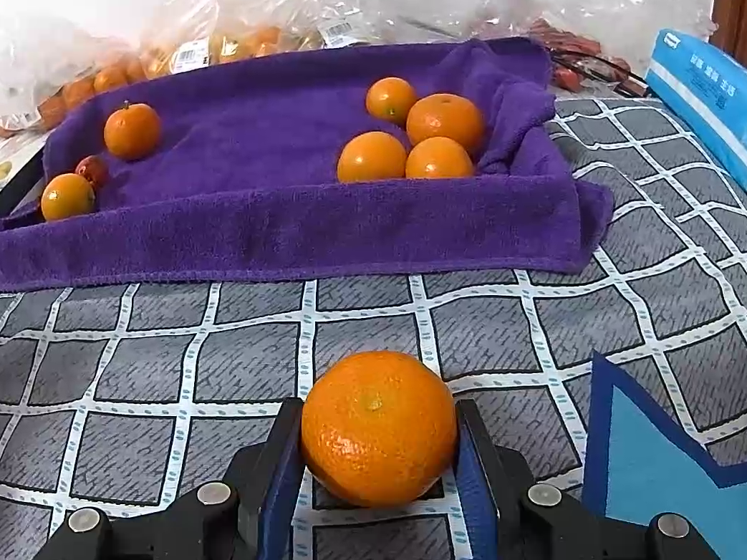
**A robot reported the blue tissue pack as the more distant object compared with the orange at (377, 426). Was that report accurate?**
Yes.

**Would a coin placed midway between the blue tissue pack and the orange at (377, 426) be on the left of the orange at (377, 426) in the photo?**
No.

**If a push sent the blue tissue pack sliding away from the orange at (377, 426), which direction would it head from the camera's viewpoint, right or left?**
Right.

**For the orange at (377, 426) and the fruit at (436, 116) to be equally far from the camera by moving only the orange at (377, 426), should the orange at (377, 426) go away from the camera or toward the camera?**
Away from the camera.

